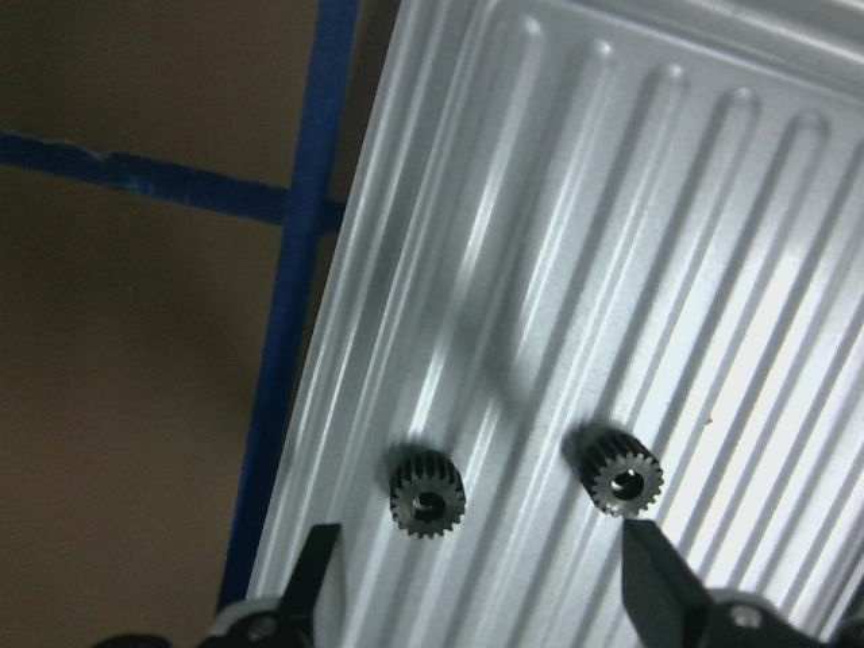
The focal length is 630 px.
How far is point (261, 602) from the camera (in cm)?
19.1
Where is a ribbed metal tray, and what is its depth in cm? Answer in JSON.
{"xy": [604, 222], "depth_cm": 17.1}
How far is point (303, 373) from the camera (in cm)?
18.0
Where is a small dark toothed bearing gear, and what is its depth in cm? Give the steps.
Position in the image: (427, 492)
Edges: (427, 451), (427, 535)
Apparent size = 535 − 451 = 84 px
True size ≈ 2.3 cm
Depth = focal length × true size / apparent size = 630 × 2.3 / 84 = 17.2 cm
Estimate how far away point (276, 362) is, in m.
0.180
